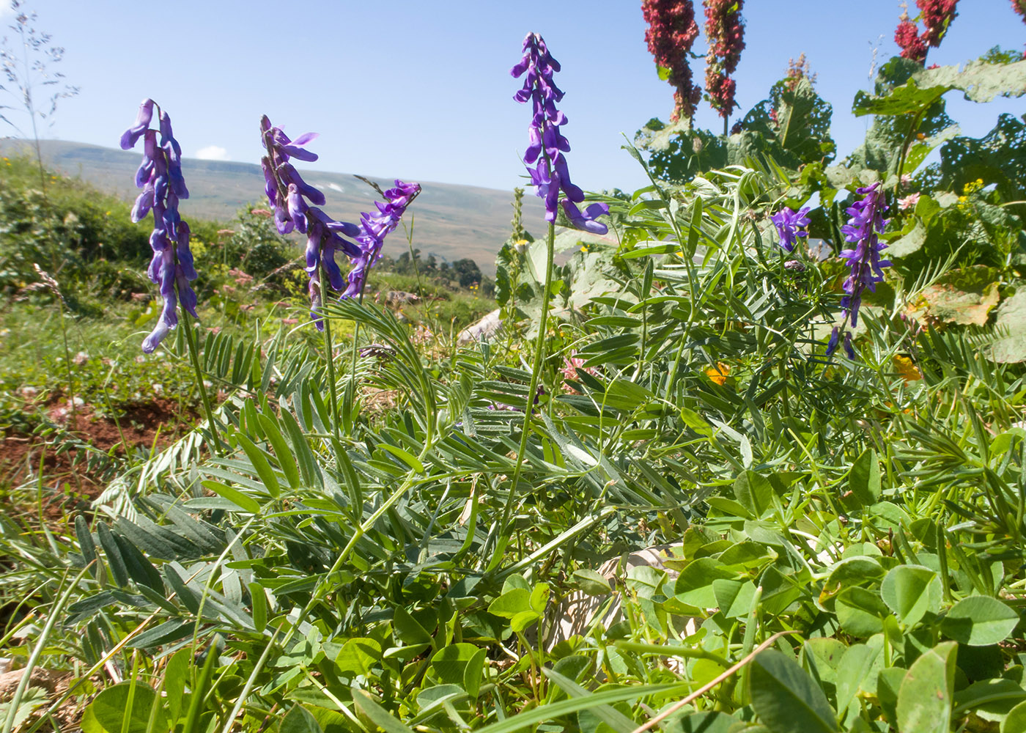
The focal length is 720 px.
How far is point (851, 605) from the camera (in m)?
0.209
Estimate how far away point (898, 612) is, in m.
0.197
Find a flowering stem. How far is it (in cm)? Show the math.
Pixel: (531, 391)
Edge pixels: (492, 566), (553, 222)
Span in pixels = √((553 - 492)² + (566 - 222)²) = 349 px
Physical span ≈ 12.5 cm
Distance from the camera = focal length × physical span / span in pixels = 720 × 12.5 / 349 = 25.8 cm
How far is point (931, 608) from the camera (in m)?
0.195
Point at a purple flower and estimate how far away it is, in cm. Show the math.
Pixel: (164, 217)
Edge pixels: (150, 100), (174, 325)
Span in pixels = √((174 - 150)² + (325 - 100)²) = 226 px
Physical span ≈ 10.5 cm
Distance from the camera = focal length × physical span / span in pixels = 720 × 10.5 / 226 = 33.5 cm
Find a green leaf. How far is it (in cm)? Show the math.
Pixel: (788, 696)
Edge pixels: (752, 661), (834, 732)
Span in pixels = √((834 - 752)² + (732 - 661)²) = 108 px
Physical span ≈ 2.5 cm
Distance from the camera = focal length × physical span / span in pixels = 720 × 2.5 / 108 = 16.7 cm
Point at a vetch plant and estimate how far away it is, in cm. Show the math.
Pixel: (551, 193)
Edge pixels: (494, 563), (543, 41)
Span in pixels = √((543 - 494)² + (563 - 41)²) = 524 px
Physical span ≈ 21.9 cm
Distance from the camera = focal length × physical span / span in pixels = 720 × 21.9 / 524 = 30.1 cm
